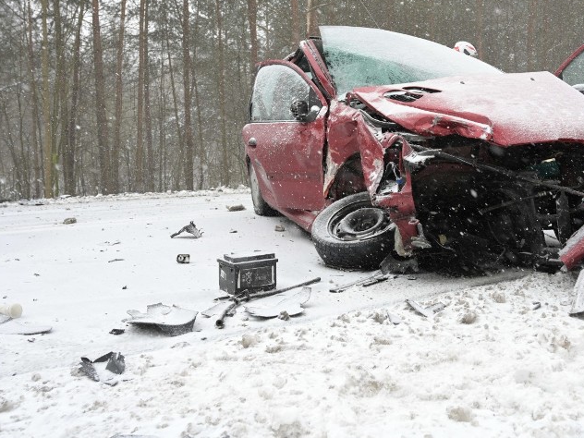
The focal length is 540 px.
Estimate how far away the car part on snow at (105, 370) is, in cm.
214.3
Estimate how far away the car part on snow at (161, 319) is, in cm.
269.3
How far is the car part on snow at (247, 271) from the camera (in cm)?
325.8
